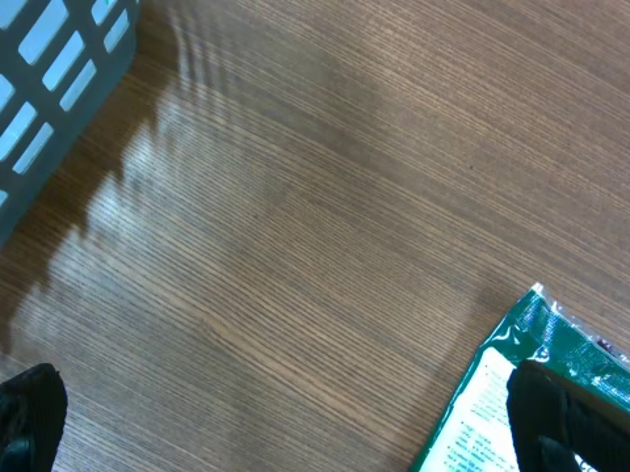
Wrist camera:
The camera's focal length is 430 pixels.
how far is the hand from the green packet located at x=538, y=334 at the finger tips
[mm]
215
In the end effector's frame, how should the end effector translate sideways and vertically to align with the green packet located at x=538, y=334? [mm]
right by 149; down by 89
